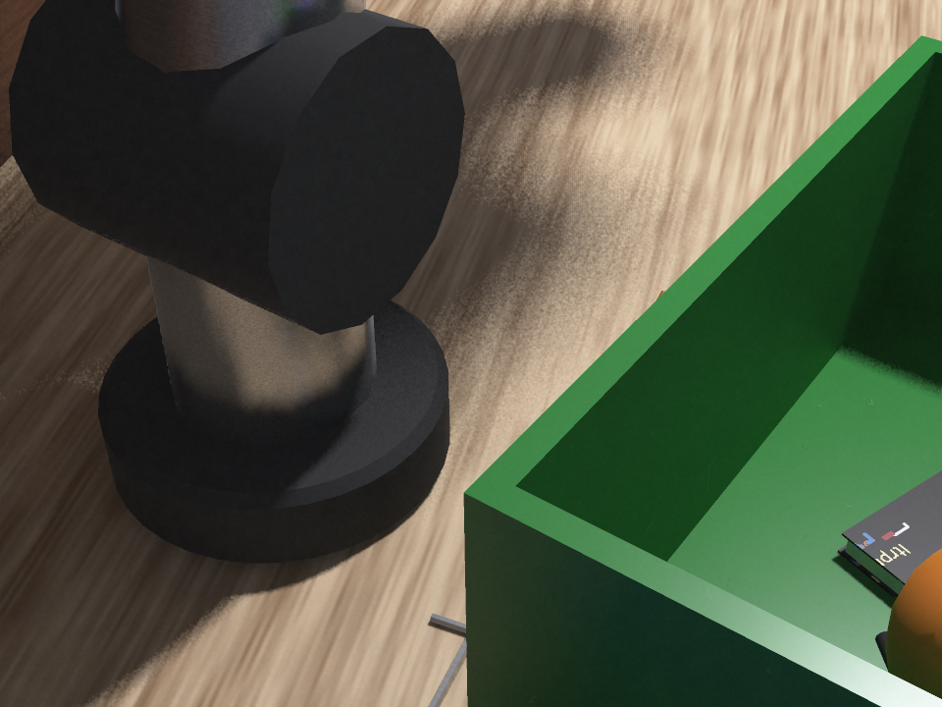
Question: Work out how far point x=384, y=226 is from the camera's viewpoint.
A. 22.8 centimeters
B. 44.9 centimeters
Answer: B

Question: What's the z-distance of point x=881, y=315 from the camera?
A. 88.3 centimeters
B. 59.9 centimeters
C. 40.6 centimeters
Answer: B

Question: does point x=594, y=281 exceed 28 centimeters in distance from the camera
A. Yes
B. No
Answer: A

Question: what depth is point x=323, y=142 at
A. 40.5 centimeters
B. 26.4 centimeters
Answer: A

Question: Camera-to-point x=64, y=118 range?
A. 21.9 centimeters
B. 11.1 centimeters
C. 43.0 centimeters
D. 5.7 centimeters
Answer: C

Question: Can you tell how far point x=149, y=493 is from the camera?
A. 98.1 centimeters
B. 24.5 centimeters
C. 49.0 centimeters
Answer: C

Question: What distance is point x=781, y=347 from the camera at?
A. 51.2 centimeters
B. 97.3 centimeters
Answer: A

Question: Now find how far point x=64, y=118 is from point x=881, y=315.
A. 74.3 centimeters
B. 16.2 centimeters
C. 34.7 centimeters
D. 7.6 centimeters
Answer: C

